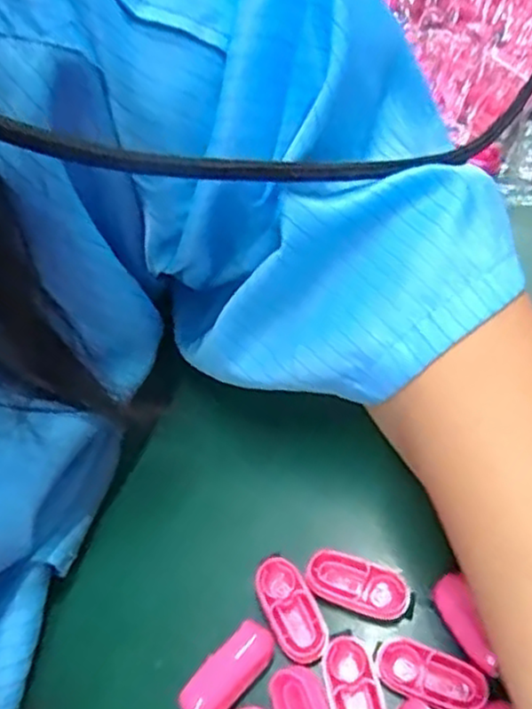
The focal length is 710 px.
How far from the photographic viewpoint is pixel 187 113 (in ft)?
0.660

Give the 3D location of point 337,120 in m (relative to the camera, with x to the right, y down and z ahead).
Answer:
(0.021, -0.067, 0.205)

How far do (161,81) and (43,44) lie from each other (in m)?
0.034

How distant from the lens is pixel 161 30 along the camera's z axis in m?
0.192

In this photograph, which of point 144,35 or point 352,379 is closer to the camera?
point 144,35

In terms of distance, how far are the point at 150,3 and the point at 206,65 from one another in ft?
0.067

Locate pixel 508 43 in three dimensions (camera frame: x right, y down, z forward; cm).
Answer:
(12.1, -15.5, 35.4)

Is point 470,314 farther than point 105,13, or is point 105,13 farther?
point 470,314

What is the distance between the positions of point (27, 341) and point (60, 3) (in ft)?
0.308

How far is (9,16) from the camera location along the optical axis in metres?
0.169

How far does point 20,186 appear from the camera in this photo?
7.26 inches

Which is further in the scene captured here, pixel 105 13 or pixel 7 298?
pixel 7 298

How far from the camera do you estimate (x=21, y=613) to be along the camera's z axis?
23.0 cm

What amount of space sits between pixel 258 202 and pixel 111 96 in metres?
0.053

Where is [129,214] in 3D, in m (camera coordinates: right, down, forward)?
(-0.042, -0.043, 0.225)

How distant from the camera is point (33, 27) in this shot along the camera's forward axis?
0.171 metres

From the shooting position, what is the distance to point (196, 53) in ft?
0.648

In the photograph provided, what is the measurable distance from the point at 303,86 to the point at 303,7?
21 mm

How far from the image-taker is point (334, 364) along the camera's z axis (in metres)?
0.217

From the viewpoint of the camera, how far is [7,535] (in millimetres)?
211

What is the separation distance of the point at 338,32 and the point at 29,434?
5.69 inches
